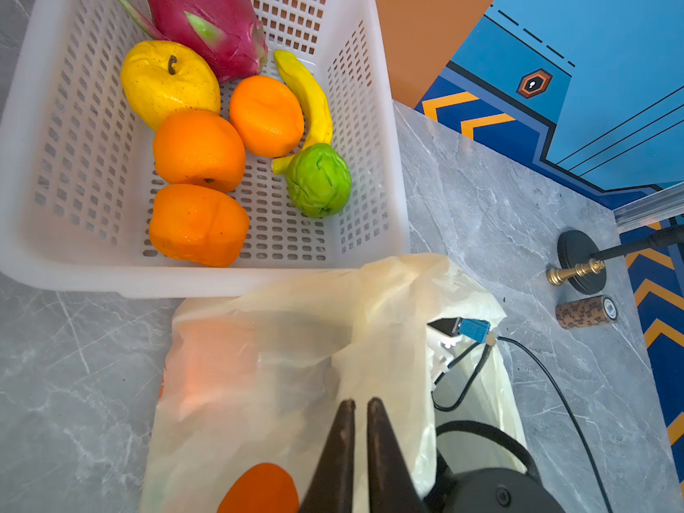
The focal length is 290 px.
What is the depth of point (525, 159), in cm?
58.5
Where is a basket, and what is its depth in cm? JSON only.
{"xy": [184, 280], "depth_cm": 17.7}
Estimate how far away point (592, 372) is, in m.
0.47
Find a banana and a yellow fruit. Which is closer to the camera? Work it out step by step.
Banana: pixel (308, 97), depth ≈ 34.3 cm
Yellow fruit: pixel (168, 83), depth ≈ 24.1 cm
Compare the depths: 24.1 < 34.3
Closer to the camera: yellow fruit
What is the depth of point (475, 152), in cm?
51.4
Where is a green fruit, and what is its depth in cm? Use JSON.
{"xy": [316, 180], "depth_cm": 27.7}
